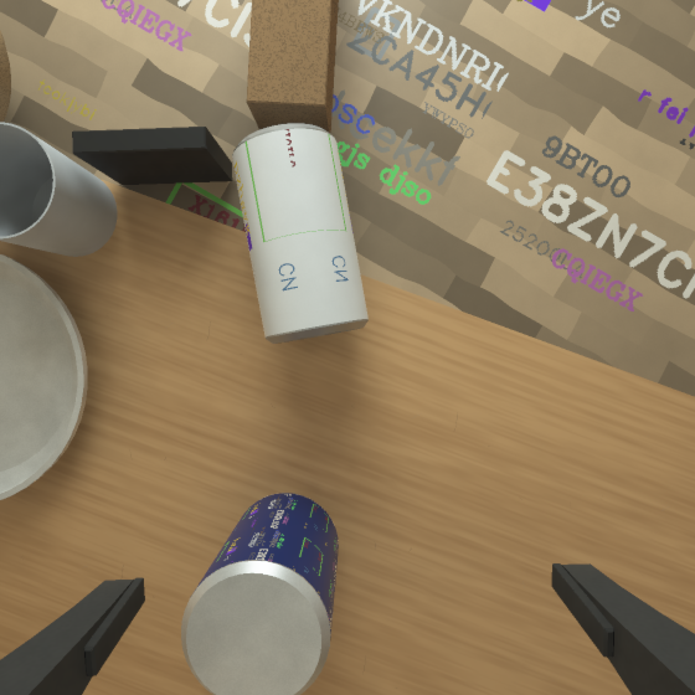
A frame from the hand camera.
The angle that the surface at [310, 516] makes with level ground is 90 degrees.
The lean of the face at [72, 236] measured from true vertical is 2 degrees.
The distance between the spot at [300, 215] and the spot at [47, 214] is 14.1cm.
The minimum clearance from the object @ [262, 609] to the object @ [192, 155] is 22.1cm.
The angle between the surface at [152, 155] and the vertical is 2 degrees.
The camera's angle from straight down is 2 degrees.
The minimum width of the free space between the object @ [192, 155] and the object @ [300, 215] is 1.0cm.
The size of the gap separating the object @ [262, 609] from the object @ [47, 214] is 20.8cm.
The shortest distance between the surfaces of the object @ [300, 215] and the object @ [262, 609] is 10.5cm.
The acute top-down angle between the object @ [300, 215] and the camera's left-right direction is 80 degrees.
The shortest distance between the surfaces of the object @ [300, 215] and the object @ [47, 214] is 9.3cm.
